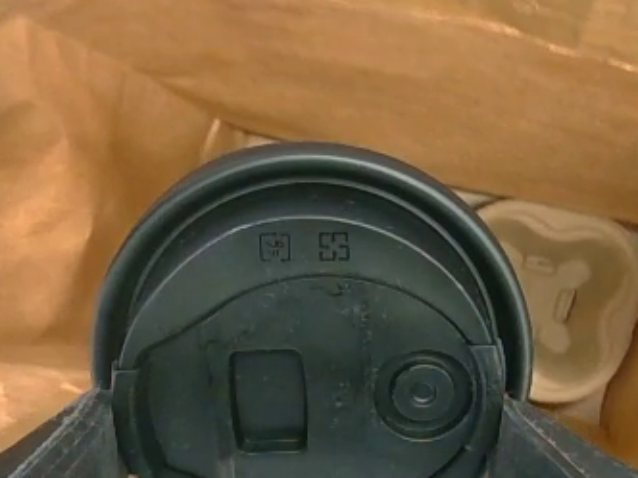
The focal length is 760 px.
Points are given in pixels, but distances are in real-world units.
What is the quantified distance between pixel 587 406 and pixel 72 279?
30.0 cm

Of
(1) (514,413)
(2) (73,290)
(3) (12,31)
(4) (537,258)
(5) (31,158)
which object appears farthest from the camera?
(4) (537,258)

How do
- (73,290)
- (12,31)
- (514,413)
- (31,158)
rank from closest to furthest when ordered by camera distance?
(514,413) → (12,31) → (31,158) → (73,290)

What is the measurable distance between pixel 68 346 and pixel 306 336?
0.533 ft

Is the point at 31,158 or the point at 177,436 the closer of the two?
the point at 177,436

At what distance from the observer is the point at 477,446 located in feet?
0.46

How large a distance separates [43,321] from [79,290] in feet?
0.07

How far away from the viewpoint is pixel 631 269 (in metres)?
0.42

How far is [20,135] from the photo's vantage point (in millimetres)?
244

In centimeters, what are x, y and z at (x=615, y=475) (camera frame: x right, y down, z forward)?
(3.9, 3.1, 9.5)

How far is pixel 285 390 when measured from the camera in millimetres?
139

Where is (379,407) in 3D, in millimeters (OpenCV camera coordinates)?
(11, 32, 138)

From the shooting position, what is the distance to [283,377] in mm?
138

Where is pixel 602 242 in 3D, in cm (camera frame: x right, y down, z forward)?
(15.8, 0.3, 42.0)

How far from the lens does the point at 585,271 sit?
1.391 ft

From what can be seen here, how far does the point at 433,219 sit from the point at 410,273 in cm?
1.4

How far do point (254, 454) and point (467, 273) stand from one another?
52 millimetres

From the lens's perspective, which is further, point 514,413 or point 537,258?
point 537,258

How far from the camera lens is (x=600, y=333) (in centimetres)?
42.1

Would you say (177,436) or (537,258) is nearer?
(177,436)

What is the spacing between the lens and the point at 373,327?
0.13 m

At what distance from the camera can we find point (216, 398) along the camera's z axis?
137 millimetres

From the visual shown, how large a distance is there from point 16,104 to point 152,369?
0.453ft
